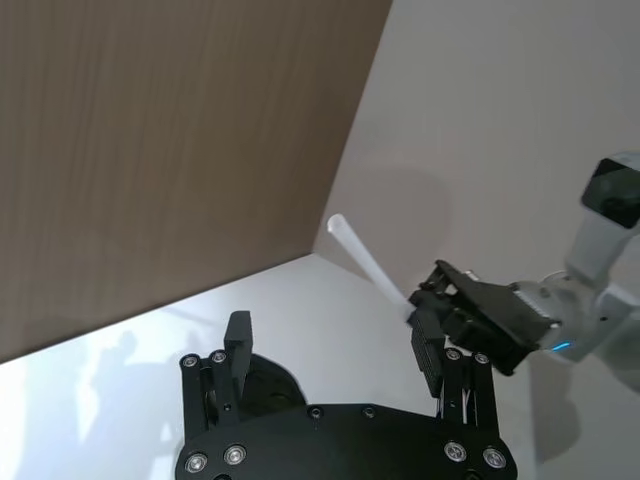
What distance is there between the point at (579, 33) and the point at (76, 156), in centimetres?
71.9 centimetres
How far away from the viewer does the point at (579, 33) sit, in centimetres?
60.8 centimetres
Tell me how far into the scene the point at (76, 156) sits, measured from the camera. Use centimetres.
33.5 centimetres
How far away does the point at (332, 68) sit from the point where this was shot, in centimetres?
59.7 centimetres
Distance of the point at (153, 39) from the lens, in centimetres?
34.6 centimetres
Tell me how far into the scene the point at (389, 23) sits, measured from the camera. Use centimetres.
70.8 centimetres
